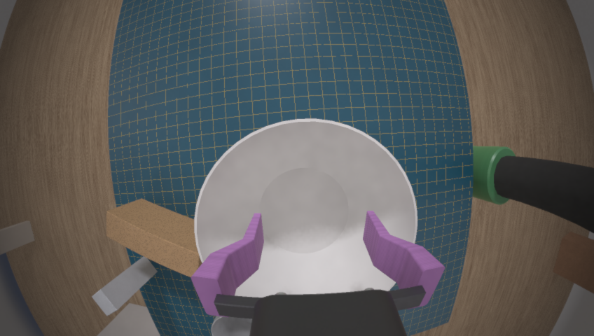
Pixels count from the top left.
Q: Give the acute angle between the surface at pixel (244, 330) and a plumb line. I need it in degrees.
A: 12°
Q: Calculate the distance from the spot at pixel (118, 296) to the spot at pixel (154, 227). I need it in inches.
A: 4 inches
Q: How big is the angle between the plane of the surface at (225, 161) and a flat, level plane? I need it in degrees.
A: 76°
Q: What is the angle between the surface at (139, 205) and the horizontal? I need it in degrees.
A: 90°
